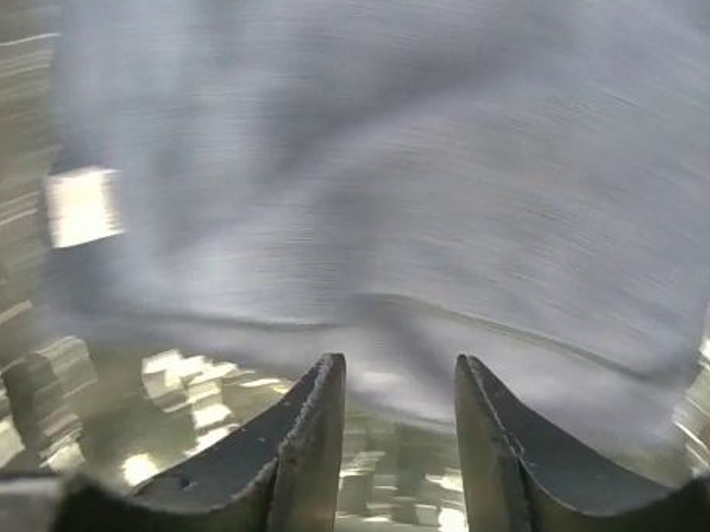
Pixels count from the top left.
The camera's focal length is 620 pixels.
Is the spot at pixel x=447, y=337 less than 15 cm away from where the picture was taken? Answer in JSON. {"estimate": false}
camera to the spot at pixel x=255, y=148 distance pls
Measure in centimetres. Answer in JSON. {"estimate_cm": 25}
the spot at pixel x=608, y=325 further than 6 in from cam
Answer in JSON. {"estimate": true}
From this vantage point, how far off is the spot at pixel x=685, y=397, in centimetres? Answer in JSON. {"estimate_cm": 23}
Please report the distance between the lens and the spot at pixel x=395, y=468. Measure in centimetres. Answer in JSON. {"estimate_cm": 27}
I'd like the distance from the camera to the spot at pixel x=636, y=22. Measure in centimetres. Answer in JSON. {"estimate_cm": 20}
